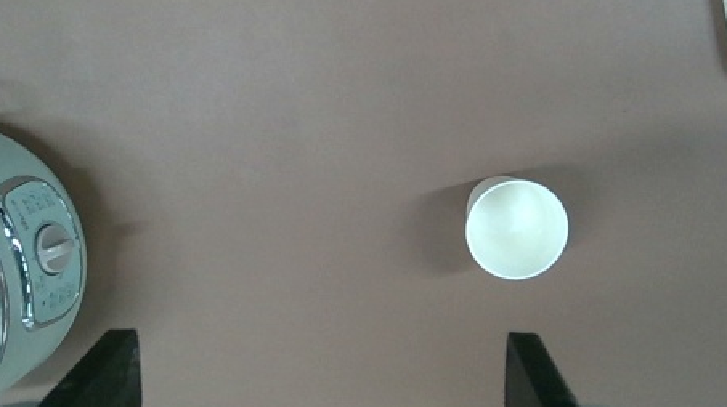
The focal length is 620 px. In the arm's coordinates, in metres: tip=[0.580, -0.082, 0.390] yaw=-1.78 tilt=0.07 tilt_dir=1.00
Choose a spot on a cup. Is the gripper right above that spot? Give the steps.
Cup: at (519, 226)
Where the gripper would land: (379, 171)
Error right in the picture ≈ 0.114 m
Error up in the picture ≈ -0.039 m
Picture right, in the arm's axes = (cos(yaw), sin(yaw)) = (cos(-1.78), sin(-1.78)) = (-0.208, -0.978)
Picture up, in the arm's axes = (-sin(yaw), cos(yaw)) = (0.978, -0.208)
Move = error right * picture right + error up * picture up = 0.114 * (-0.208, -0.978) + (-0.039) * (0.978, -0.208) = (-0.062, -0.103) m
Goal = tip + move = (0.580, -0.082) + (-0.062, -0.103) = (0.518, -0.185) m
Length of the move = sqrt((-0.062)^2 + (-0.103)^2) = 0.120 m
Lined up (within 0.02 m)? 0.120 >= 0.02, so no
